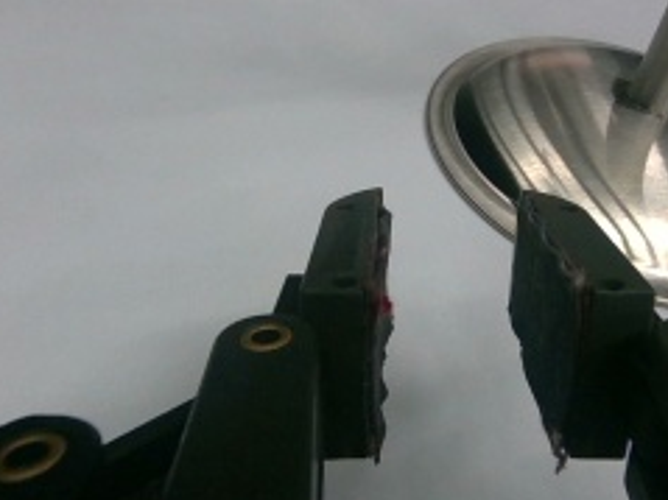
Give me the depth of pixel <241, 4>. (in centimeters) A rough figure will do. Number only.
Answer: 26
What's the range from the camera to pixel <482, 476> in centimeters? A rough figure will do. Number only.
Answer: 13
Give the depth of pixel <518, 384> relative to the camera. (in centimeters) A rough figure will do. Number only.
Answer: 14
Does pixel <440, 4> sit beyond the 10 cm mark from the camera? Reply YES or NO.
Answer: YES.
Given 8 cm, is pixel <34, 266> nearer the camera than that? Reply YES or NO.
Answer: NO.
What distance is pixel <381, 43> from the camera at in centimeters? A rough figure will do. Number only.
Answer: 25
